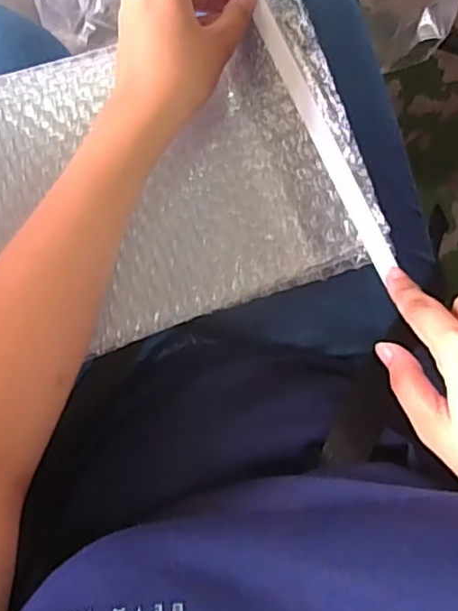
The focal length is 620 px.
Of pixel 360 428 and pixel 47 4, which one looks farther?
pixel 47 4

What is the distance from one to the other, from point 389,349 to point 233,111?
177 millimetres

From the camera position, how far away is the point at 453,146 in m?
0.942

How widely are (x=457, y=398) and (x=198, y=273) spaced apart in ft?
0.531

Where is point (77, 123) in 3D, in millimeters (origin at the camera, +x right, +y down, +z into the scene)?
(-97, -118, 382)

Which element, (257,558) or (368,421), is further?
(368,421)

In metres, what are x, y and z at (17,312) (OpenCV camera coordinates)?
(-0.100, 0.002, 0.293)

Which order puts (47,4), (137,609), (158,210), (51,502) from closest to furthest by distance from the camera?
(137,609)
(51,502)
(158,210)
(47,4)

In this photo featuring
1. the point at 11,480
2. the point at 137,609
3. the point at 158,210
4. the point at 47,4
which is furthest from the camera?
the point at 47,4

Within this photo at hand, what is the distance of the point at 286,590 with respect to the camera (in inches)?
8.05

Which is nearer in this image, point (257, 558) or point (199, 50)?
point (257, 558)

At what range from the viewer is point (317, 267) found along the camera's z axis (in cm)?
38.5

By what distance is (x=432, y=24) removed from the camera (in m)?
0.659

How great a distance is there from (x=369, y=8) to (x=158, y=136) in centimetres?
57.8

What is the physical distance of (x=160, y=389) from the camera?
15.07 inches

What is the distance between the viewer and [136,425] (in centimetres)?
36.5

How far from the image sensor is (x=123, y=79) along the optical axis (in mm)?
342

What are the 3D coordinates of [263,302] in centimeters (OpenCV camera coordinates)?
(2.3, -0.4, 41.7)

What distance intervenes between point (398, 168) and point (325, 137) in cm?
8.8

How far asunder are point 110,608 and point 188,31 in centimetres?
28.5

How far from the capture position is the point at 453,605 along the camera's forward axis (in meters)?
0.200

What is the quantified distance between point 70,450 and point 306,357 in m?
0.153

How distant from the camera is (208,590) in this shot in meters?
0.205
